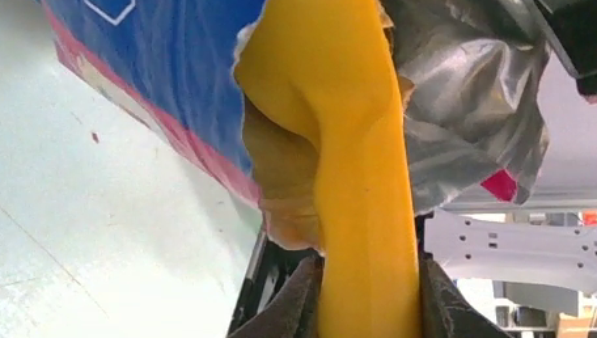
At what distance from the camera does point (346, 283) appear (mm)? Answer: roughly 118 mm
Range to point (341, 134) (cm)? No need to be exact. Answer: roughly 14 cm
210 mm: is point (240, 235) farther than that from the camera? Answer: yes
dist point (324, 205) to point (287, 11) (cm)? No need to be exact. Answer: roughly 5 cm
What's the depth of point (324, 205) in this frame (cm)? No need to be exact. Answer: roughly 13 cm
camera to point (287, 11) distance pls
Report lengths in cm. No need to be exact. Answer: roughly 15 cm
